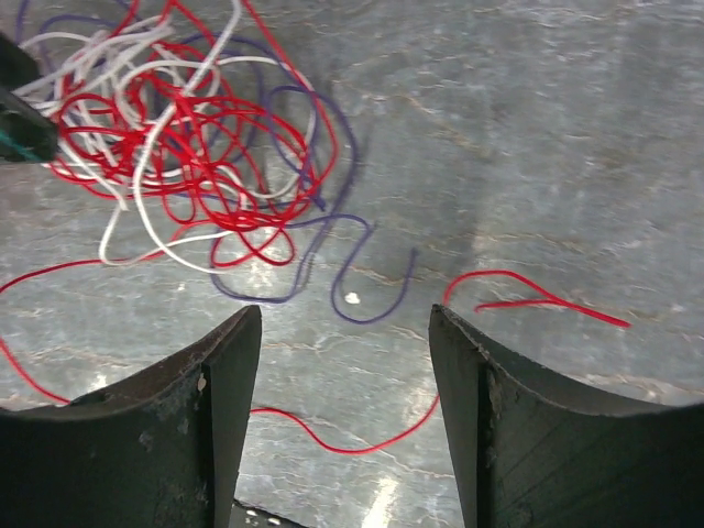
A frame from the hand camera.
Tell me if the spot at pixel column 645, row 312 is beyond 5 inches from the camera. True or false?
True

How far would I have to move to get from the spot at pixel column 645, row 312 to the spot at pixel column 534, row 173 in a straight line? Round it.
Estimated: 3 inches.

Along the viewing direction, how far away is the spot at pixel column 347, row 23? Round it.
The depth is 8 inches.

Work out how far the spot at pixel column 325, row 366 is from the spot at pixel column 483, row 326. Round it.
Looks like 3 inches.

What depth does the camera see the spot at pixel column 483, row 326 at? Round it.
It's roughly 9 inches from the lens.

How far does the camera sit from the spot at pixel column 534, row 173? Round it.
About 8 inches from the camera.

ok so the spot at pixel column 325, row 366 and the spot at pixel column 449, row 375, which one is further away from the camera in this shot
I'd go with the spot at pixel column 325, row 366.

